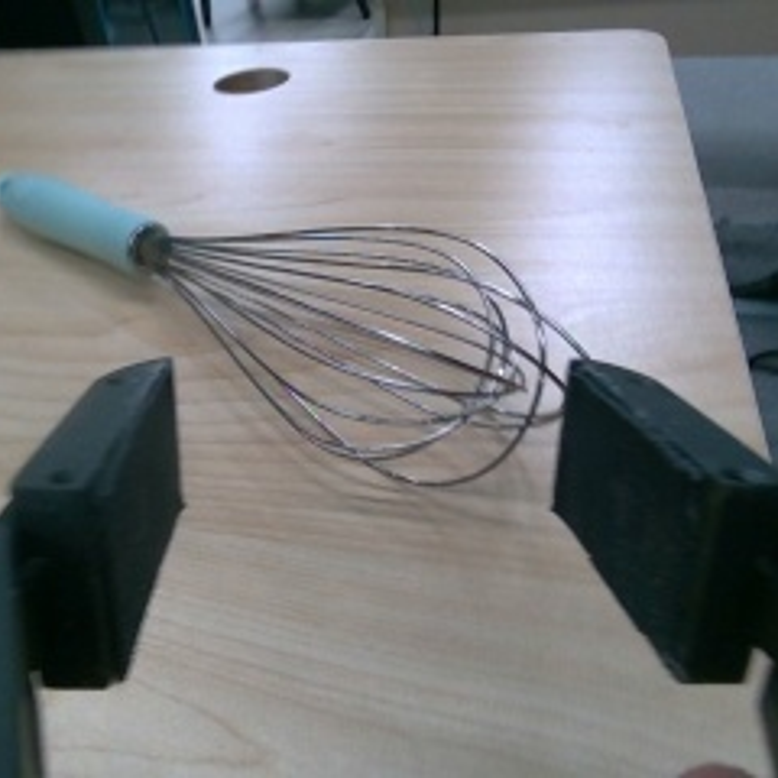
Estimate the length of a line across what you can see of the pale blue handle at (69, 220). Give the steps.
Physical size ≈ 2.5 cm
Endpoints: (59, 246), (83, 189)
Size in pixels = √((83 − 59)² + (246 − 189)²) = 62 px
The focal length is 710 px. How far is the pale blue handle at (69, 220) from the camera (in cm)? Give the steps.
Depth = focal length × physical size / size in pixels = 710 × 2.5 / 62 = 28.6 cm
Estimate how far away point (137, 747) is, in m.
0.140
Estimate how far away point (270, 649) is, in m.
0.153
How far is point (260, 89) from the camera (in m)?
0.438
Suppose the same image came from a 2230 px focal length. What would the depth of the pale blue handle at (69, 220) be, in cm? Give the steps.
Depth = focal length × physical size / size in pixels = 2230 × 2.5 / 62 = 89.9 cm
